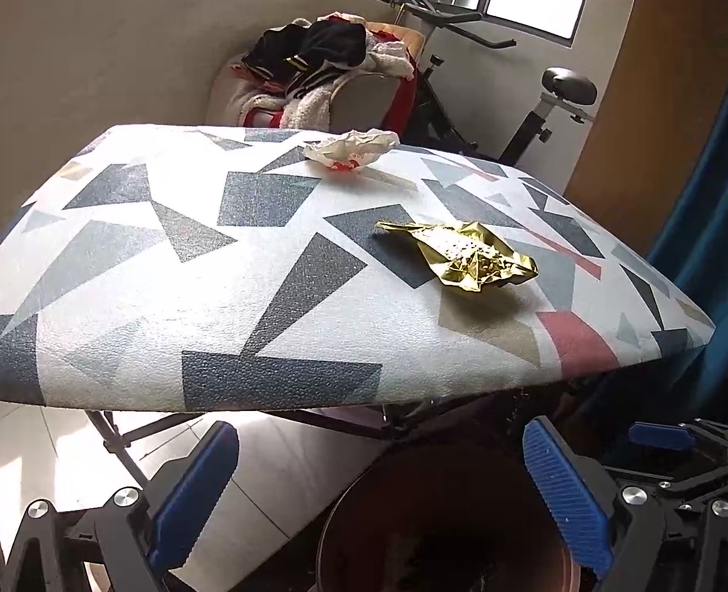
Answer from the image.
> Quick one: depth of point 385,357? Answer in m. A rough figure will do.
0.22
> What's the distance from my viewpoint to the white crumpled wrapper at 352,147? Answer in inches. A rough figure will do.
17
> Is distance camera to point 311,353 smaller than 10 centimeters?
no
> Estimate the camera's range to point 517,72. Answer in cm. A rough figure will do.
120
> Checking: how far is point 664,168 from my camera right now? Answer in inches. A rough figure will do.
24
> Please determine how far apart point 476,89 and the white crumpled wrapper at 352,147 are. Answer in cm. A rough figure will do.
127
